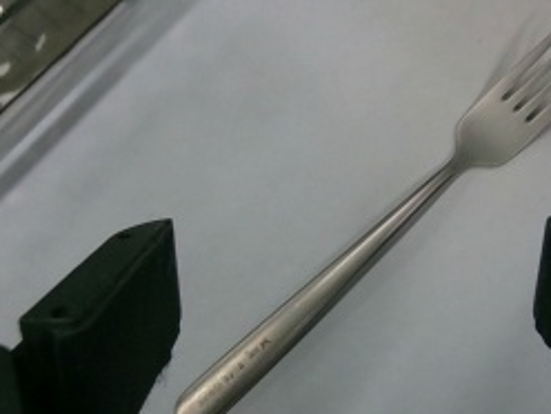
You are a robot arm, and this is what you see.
Operator: i need the depth for the spot at (545,96)
Give it in cm.
Robot: 17.1 cm
Operator: Find the depth of the spot at (227,321). Give it in cm.
Robot: 16.1 cm
Operator: What is the Euclidean distance between the spot at (107,127) and the spot at (545,96)? Give it in cm.
Robot: 16.4 cm
Operator: how about the spot at (529,372), is it farther than 7 cm from the camera
True or false?
Robot: true
Operator: What is the depth value of the spot at (107,127)? Give it in cm.
Robot: 18.5 cm
Operator: Please verify whether the lens is less than 26 cm from the spot at (238,234). True or false?
Robot: true
Operator: The spot at (529,372) is how far from the spot at (241,334)? Give it in cm.
Robot: 9.4 cm
